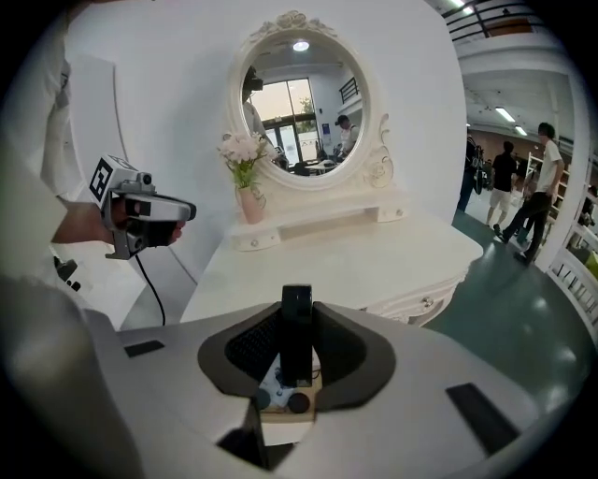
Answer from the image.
camera range to the slim black makeup stick seen at (296, 304) (inches) = 4
camera-to-spot at pixel (336, 190) distance (inches) = 21
camera range to the spot at pixel (408, 206) (inches) = 19
spatial distance the slim black makeup stick seen at (296, 304) to the spot at pixel (183, 237) (inches) = 31
the spot at pixel (220, 296) observed depth (inches) = 14
